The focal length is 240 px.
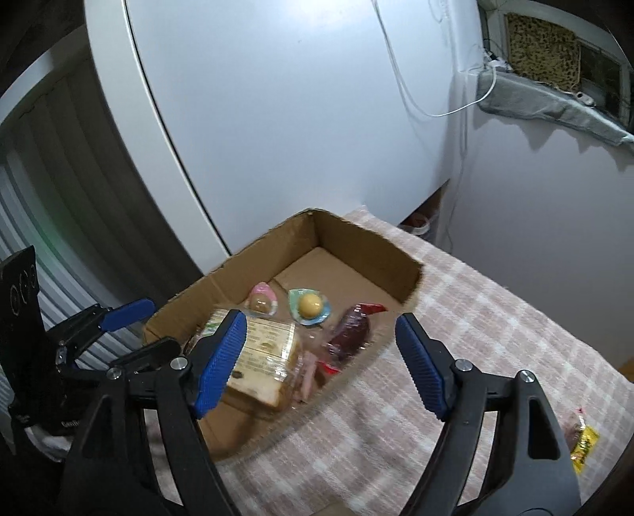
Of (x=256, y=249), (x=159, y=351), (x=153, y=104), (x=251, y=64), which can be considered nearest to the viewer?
(x=159, y=351)

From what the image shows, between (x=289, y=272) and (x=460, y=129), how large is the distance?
1.842ft

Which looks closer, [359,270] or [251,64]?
[251,64]

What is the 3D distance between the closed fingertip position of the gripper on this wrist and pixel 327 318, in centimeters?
12.1

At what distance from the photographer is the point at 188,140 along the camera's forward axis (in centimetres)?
18.9

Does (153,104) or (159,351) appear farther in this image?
(153,104)

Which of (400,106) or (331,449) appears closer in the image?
(331,449)

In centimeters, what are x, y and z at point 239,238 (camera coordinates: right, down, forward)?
(-9.4, -1.5, 28.0)

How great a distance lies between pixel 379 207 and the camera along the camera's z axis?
44.6 cm

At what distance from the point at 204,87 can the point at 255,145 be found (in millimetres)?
87

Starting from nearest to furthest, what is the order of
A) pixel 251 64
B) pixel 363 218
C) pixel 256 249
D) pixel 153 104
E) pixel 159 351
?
pixel 159 351
pixel 153 104
pixel 251 64
pixel 256 249
pixel 363 218

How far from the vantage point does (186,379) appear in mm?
62

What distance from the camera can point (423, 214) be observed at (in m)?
0.70

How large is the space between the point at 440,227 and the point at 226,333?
0.81 meters

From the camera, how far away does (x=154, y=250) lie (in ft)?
1.06

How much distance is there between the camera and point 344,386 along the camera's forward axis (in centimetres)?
19.4

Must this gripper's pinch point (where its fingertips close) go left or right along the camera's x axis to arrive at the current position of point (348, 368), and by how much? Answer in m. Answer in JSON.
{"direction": "right", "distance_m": 0.019}

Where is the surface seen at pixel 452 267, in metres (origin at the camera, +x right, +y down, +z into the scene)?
(0.159, 0.019, 0.259)

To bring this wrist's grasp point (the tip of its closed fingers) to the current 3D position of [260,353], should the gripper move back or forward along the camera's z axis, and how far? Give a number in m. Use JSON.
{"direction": "forward", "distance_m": 0.063}

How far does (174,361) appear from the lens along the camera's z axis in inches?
2.61

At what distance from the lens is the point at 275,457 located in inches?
6.00

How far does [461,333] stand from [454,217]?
1.966 feet

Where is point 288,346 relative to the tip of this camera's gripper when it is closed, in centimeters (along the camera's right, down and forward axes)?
(-2.7, 4.5, 6.8)

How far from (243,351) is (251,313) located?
0.151 ft

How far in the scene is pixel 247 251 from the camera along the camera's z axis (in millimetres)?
263

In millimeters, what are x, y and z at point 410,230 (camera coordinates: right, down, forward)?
(260, -59, 660)

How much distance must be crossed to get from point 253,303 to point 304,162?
0.596 ft
